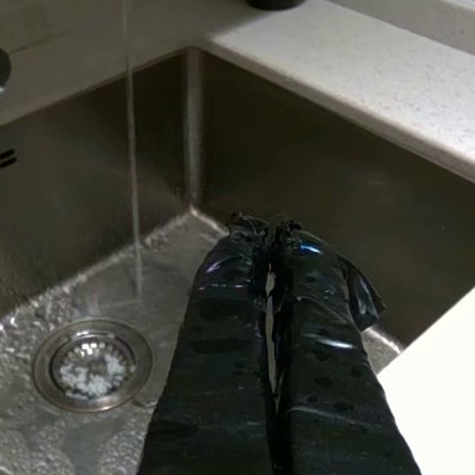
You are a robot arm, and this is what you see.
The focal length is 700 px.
I want to know how far the drain is from the camera.
Answer:
683 mm
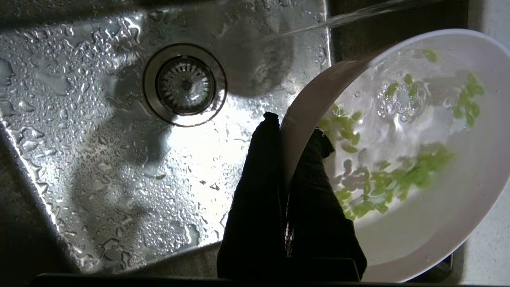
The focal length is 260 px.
I want to know how far the sink drain at x=185, y=85 is from the camera.
Answer:
370 mm
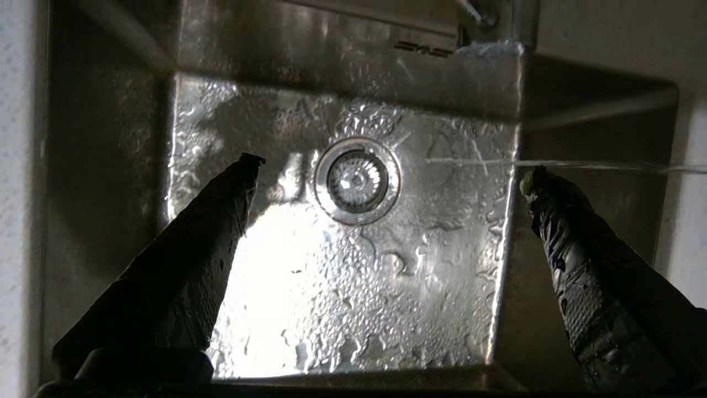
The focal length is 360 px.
I want to know how far the sink drain at x=357, y=178 is from the camera.
Answer:
472 mm
